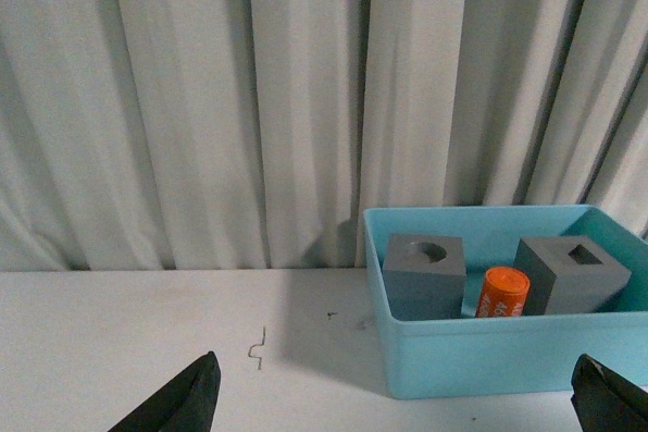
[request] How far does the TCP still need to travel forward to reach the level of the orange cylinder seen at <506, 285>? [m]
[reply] Approx. 0.286 m.
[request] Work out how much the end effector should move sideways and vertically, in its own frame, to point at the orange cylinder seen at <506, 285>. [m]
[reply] Shift 0.149 m right and 0.161 m down.
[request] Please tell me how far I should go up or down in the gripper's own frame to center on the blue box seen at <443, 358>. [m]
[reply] Shift 0.197 m down.
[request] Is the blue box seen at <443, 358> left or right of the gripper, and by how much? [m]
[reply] Around 0.077 m right.
